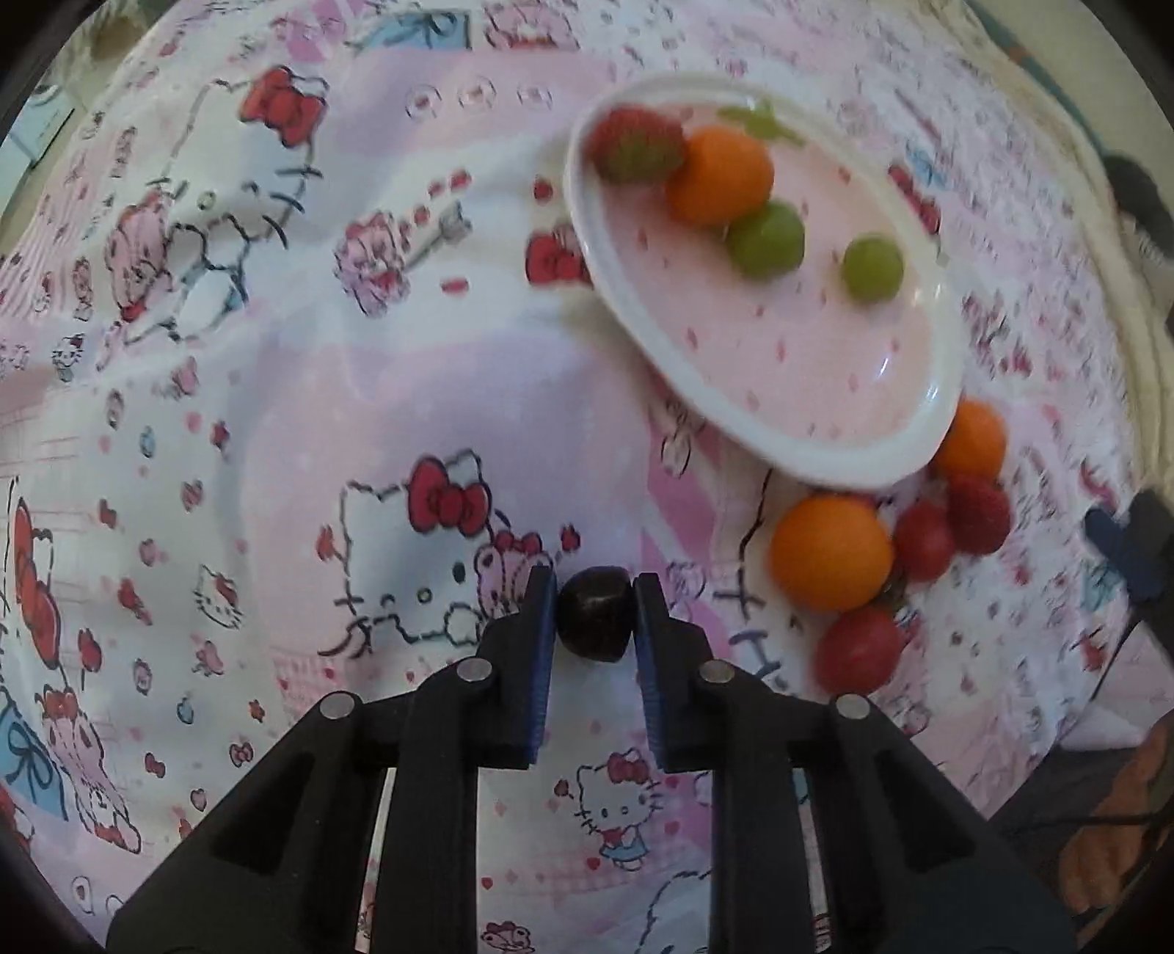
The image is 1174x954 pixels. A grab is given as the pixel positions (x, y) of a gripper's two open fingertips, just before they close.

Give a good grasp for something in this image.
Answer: [[846, 218], [892, 323]]

